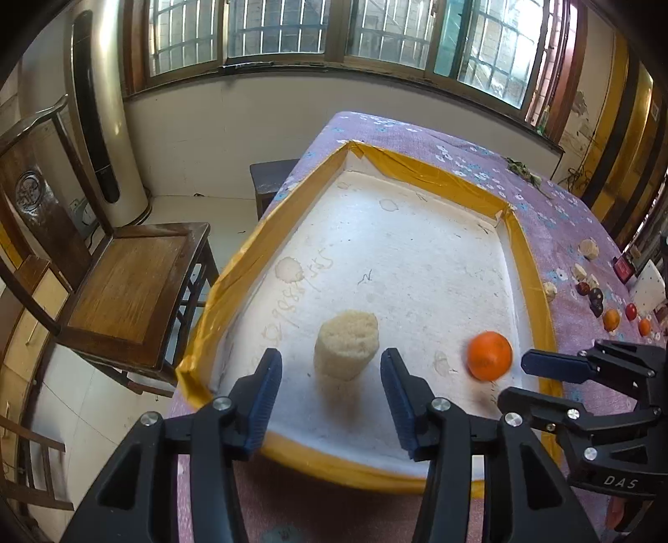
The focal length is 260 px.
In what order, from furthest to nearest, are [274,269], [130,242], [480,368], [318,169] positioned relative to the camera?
[130,242] > [318,169] > [274,269] > [480,368]

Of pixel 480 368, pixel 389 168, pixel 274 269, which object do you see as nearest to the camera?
pixel 480 368

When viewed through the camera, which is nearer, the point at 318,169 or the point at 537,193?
the point at 318,169

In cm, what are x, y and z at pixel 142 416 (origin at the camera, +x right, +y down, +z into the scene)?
(-6.3, 4.4, 6.2)

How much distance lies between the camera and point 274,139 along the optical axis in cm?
120.1

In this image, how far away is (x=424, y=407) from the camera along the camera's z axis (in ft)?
0.25

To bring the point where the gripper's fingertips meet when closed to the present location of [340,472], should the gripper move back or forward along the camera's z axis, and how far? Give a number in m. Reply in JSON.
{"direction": "back", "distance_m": 0.047}

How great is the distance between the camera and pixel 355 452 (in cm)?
11.8

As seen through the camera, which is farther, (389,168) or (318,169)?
(389,168)

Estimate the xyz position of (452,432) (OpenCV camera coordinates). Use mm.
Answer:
(37, 43, 61)

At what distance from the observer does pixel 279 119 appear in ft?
3.63

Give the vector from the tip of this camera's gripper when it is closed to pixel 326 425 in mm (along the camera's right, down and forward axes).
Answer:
(-1, 41, -4)

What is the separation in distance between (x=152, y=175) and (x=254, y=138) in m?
0.88

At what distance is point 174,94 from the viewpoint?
953 mm

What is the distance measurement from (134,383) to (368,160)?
0.97m

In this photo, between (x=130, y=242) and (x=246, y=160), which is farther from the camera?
(x=246, y=160)

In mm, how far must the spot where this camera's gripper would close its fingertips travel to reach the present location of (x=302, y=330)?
36

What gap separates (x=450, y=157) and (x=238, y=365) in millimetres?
510

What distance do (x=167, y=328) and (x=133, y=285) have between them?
177 millimetres

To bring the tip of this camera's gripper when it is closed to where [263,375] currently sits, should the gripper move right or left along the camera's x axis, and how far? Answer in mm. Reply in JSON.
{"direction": "left", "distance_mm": 26}

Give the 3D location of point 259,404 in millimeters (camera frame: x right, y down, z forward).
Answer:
(-24, 41, 80)

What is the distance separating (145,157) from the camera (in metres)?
1.26

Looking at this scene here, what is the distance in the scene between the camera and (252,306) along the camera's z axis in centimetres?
16.6

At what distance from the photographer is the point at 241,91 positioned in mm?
983

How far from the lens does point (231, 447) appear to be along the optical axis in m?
0.06

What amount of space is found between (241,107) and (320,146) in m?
1.09

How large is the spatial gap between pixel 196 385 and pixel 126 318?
0.52m
